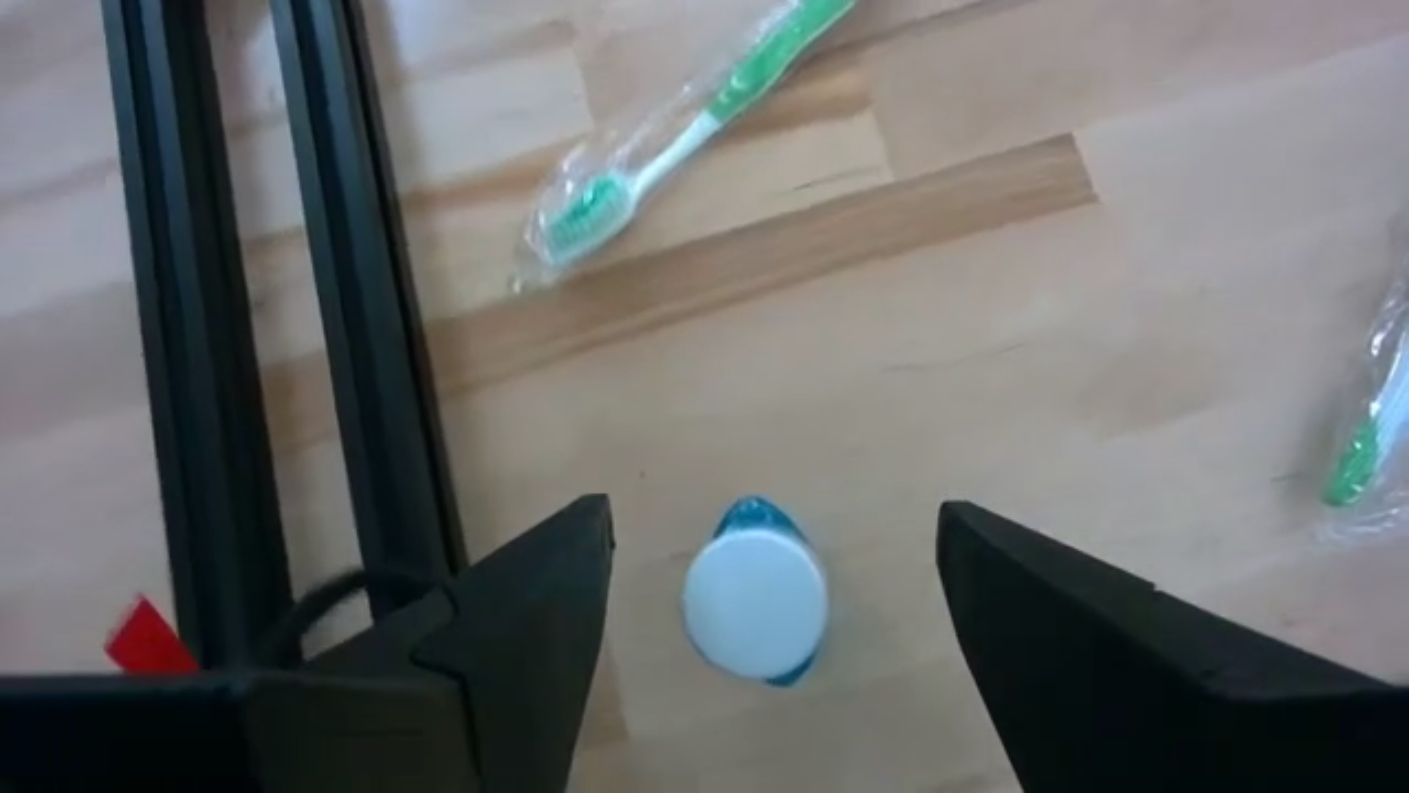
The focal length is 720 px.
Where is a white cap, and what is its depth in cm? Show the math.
Location: (756, 580)
Endpoints: (755, 529), (755, 677)
Size in the image = 677 - 529 = 148 px
Real size: about 2.2 cm
Distance = focal length * real size / size in the image = 720 * 2.2 / 148 = 10.7 cm
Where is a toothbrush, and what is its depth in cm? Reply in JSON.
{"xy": [599, 212], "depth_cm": 20.2}
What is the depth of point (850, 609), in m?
0.190
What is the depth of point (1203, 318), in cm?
19.3
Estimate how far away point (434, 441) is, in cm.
20.0
